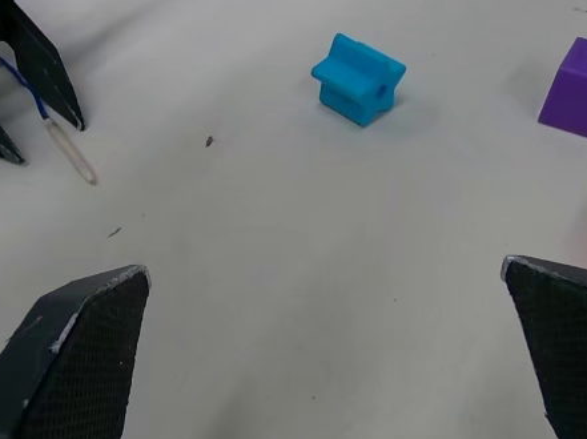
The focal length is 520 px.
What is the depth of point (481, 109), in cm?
24.6
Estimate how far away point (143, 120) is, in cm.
25.5
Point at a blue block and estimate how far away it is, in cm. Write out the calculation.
Position in the image: (358, 76)
Endpoints: (322, 62), (394, 102)
Size in the image = sqrt((394 - 322)^2 + (102 - 62)^2) = 82 px
Physical size ≈ 3.9 cm
Distance = focal length * physical size / size in the image = 520 * 3.9 / 82 = 24.7 cm
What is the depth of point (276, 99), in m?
0.260
